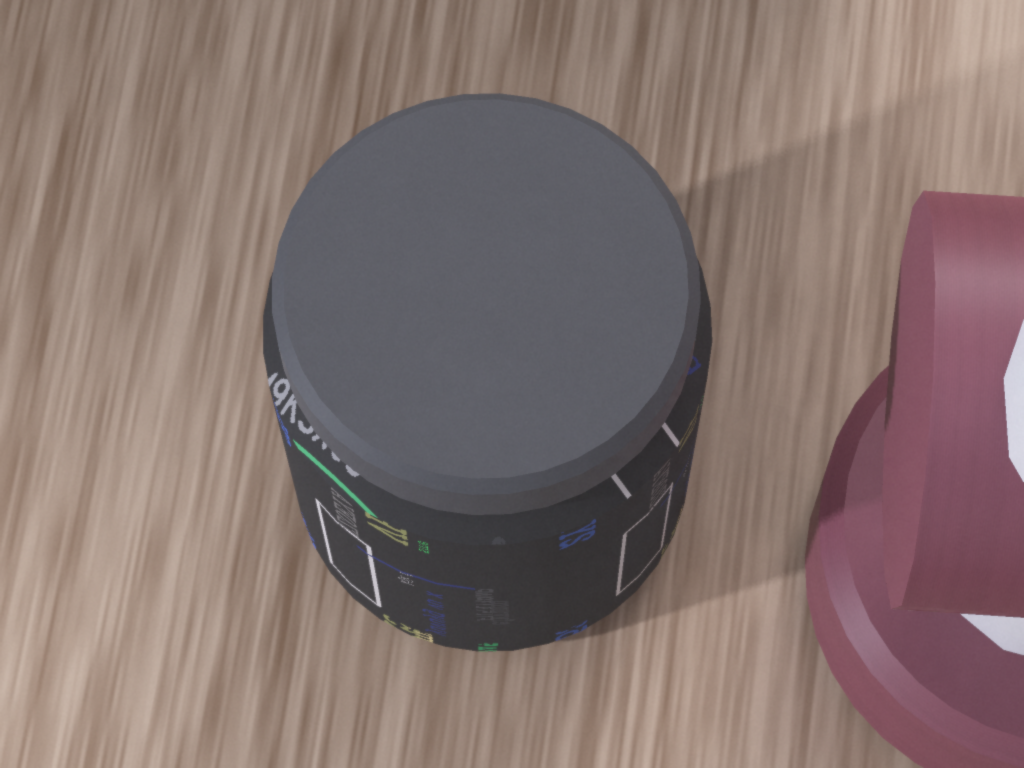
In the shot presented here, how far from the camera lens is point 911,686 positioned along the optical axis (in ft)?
1.659

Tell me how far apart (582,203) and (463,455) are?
0.046 metres

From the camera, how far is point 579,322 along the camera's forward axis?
460 millimetres

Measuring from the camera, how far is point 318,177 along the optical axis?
0.469m

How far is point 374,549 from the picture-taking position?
0.491m

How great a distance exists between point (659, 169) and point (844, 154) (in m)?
0.036

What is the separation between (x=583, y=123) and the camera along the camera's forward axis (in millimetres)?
471

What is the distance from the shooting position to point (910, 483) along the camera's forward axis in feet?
1.460

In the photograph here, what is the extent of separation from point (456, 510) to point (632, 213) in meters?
0.054

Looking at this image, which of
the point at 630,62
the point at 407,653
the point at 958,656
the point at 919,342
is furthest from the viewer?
the point at 630,62

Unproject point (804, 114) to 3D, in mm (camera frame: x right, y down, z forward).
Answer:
(57, -53, 577)

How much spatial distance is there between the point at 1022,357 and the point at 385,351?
0.102m

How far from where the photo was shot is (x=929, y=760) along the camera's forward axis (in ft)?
1.722

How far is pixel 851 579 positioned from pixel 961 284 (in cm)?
9.5

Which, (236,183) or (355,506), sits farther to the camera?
(236,183)

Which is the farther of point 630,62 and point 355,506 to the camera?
point 630,62

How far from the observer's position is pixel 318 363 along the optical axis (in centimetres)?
45.8

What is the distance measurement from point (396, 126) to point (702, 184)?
116 mm

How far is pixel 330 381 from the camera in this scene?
45.7 centimetres

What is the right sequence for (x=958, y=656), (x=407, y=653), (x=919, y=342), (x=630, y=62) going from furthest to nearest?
(x=630, y=62) → (x=407, y=653) → (x=958, y=656) → (x=919, y=342)

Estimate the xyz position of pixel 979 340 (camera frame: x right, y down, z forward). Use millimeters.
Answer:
(67, -6, 426)

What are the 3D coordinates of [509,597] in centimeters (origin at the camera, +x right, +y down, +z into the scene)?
(0.0, 3.6, 50.1)
